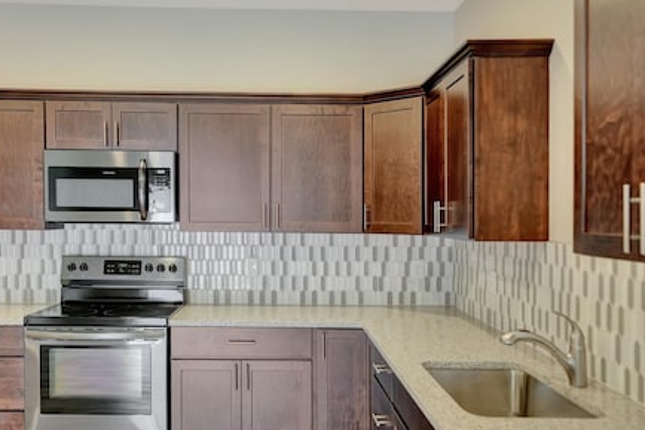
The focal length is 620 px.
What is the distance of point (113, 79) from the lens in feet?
12.4

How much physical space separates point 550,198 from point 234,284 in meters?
2.00

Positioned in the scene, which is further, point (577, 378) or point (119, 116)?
point (119, 116)

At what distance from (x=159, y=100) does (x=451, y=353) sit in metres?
2.11

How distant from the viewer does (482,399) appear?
2.33 metres

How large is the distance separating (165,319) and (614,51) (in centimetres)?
247

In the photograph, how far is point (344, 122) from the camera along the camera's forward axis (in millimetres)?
3569

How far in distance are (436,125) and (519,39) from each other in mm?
552

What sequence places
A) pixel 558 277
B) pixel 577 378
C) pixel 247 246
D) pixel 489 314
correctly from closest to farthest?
1. pixel 577 378
2. pixel 558 277
3. pixel 489 314
4. pixel 247 246

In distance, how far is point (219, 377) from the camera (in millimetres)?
3228

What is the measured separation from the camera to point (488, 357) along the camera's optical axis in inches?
95.9

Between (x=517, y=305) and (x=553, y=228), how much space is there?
1.59 ft

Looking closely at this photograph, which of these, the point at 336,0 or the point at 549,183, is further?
the point at 336,0

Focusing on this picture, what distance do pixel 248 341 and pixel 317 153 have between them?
1.13 m

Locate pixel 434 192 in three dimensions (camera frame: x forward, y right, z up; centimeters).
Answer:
(312, 56, 11)

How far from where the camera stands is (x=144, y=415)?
3146mm

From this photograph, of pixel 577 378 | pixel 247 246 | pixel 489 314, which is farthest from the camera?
pixel 247 246

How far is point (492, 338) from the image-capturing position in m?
2.85

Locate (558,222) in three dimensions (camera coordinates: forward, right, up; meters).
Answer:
(2.48, 0.92, -0.03)

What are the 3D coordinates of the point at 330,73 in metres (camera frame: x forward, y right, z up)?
(3.91, 0.05, 0.89)

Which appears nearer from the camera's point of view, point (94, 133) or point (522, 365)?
point (522, 365)

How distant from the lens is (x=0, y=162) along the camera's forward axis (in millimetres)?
3377

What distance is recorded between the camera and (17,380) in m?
3.14
